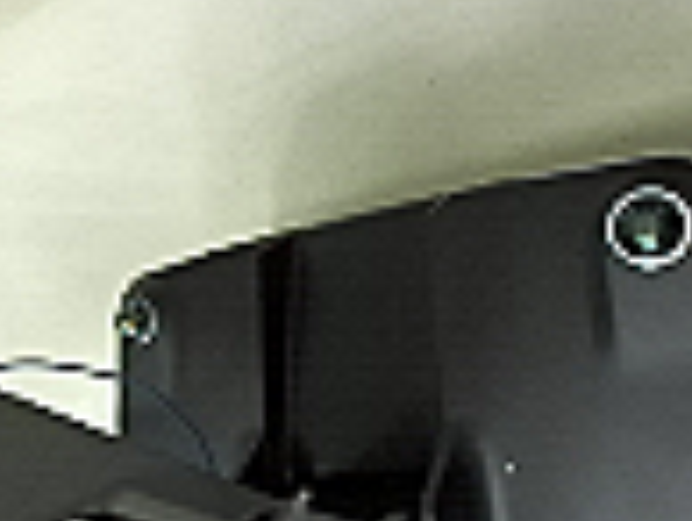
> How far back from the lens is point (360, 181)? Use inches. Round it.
About 35 in from the camera.
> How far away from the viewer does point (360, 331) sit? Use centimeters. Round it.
60 cm, roughly.
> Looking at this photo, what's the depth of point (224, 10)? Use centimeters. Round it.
The camera is 103 cm from point (224, 10).
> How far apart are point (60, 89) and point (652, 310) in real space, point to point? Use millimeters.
Straight line: 1217 mm.
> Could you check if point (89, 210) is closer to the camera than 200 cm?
yep
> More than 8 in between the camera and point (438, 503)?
yep
